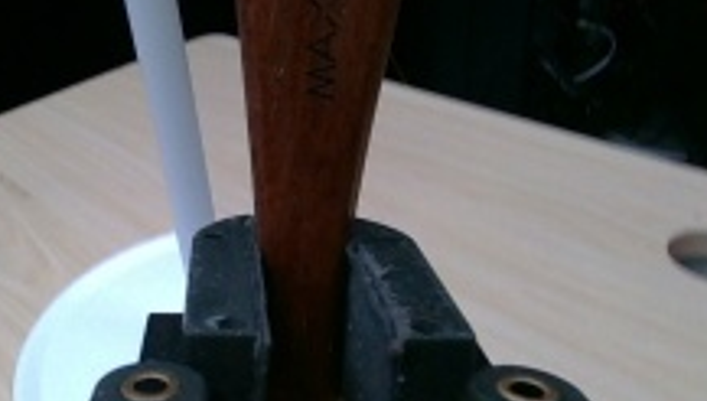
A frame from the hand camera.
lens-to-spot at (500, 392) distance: 7 centimeters
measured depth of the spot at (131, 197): 50 centimeters
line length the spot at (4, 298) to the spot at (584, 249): 35 centimeters
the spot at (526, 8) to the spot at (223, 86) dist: 84 centimeters
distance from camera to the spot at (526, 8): 135 centimeters
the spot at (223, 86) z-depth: 66 centimeters
